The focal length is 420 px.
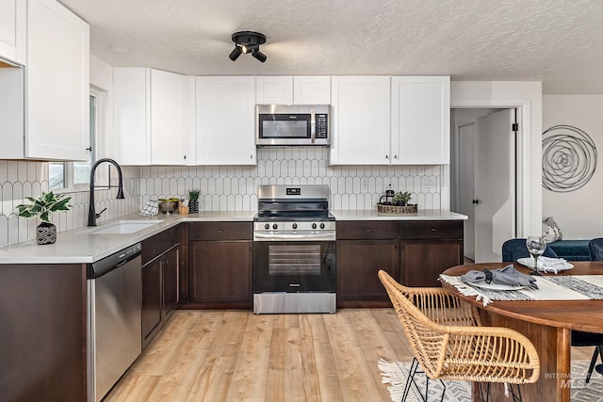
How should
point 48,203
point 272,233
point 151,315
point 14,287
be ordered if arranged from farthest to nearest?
point 272,233
point 151,315
point 48,203
point 14,287

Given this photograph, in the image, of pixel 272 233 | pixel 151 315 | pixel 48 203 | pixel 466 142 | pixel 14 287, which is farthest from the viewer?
pixel 466 142

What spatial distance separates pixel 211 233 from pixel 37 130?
6.50ft

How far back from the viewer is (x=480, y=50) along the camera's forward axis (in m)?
3.39

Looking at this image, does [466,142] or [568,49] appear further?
[466,142]

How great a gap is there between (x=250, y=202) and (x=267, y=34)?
2060mm

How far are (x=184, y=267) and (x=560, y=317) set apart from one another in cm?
319

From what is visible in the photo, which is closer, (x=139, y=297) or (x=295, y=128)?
(x=139, y=297)

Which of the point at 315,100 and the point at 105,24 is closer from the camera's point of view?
the point at 105,24

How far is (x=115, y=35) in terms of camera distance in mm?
3023

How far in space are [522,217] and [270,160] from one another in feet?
9.29

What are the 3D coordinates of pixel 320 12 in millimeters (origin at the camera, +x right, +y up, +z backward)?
(119, 1163, -2613)

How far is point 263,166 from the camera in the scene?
15.1 ft

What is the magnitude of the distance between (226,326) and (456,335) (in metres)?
2.35

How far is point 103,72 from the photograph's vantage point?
12.2 feet

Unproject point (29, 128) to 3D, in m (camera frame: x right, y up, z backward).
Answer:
(-1.38, 0.37, -2.15)

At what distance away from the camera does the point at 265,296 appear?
12.9 feet

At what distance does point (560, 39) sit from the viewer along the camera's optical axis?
10.1ft

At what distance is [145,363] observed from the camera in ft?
9.37

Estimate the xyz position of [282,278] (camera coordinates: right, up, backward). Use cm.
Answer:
(-18, -72, -395)

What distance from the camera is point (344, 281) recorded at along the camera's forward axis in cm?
403

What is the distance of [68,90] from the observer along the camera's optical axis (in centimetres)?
250

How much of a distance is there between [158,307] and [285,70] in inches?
93.5
